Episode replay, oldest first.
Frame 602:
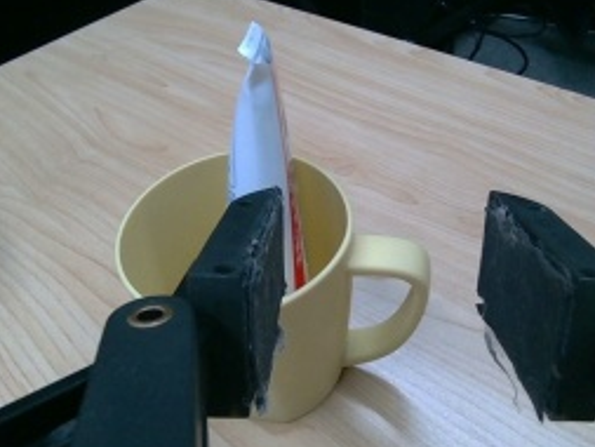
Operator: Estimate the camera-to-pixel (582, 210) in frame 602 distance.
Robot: 304 mm.
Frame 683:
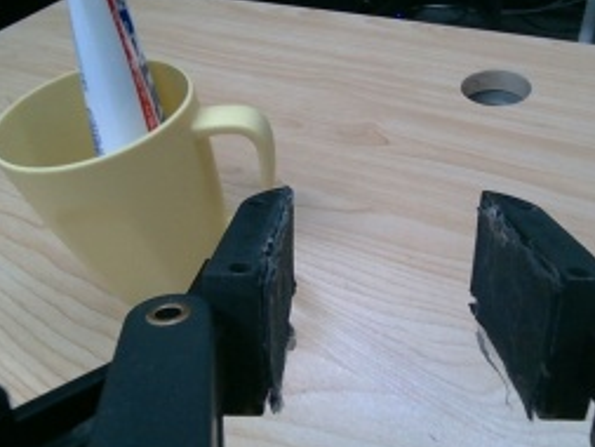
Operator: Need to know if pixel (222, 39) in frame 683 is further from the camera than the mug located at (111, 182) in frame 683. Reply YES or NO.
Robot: YES.
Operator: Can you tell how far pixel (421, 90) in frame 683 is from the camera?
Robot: 373 mm.
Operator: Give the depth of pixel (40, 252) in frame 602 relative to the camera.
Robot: 339 mm.
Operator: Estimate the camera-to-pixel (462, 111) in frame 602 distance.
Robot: 387 mm.
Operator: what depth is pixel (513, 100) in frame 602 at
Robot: 390 mm.
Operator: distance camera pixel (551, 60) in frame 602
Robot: 1570 mm.
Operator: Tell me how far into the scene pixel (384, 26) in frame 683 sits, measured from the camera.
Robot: 456 mm.
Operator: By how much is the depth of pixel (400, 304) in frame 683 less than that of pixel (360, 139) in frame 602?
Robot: 132 mm.
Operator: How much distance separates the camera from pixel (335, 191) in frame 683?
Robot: 312 mm.
